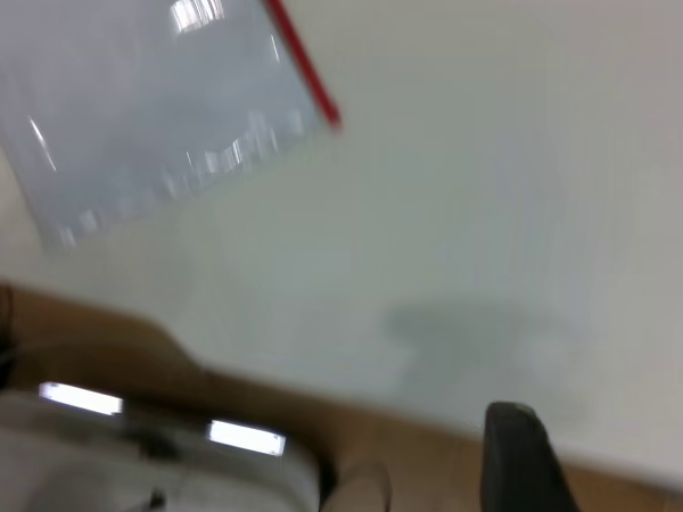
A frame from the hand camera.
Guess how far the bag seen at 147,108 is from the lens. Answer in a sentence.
Relative to the camera, the bag seen at 147,108 sits at a depth of 51.3 cm.

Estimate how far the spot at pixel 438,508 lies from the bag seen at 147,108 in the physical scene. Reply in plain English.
Straight-line distance, the bag seen at 147,108 to the spot at pixel 438,508: 96.5 cm.

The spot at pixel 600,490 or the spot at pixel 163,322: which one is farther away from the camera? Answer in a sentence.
Comparing the spot at pixel 600,490 with the spot at pixel 163,322, the object at greater depth is the spot at pixel 600,490.

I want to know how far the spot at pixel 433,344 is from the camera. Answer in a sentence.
The spot at pixel 433,344 sits 49.7 cm from the camera.

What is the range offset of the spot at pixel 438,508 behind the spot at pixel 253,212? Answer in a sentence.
The camera's distance to the spot at pixel 438,508 is greater than its distance to the spot at pixel 253,212 by 73.0 cm.

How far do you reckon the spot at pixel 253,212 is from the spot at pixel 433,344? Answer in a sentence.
The segment joining the spot at pixel 253,212 and the spot at pixel 433,344 has a length of 16.2 cm.

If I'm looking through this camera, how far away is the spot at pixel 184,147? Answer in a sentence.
The image puts the spot at pixel 184,147 at a depth of 50.9 cm.

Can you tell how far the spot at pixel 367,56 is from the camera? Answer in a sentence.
From the viewpoint of this photo, the spot at pixel 367,56 is 51.5 cm away.

